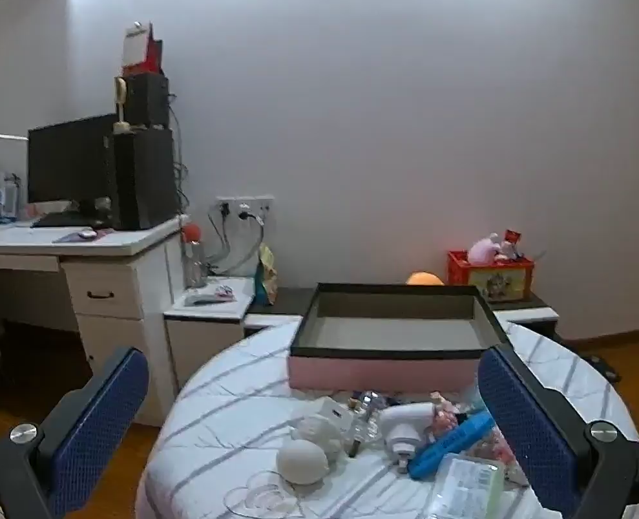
Which one's nearer, the point at [132, 471] or the point at [127, 388]?
point at [127, 388]
Which object has the greater depth, the point at [179, 469] or the point at [15, 357]?
point at [15, 357]
between the point at [448, 496] and the point at [636, 329] which is further from camera
point at [636, 329]
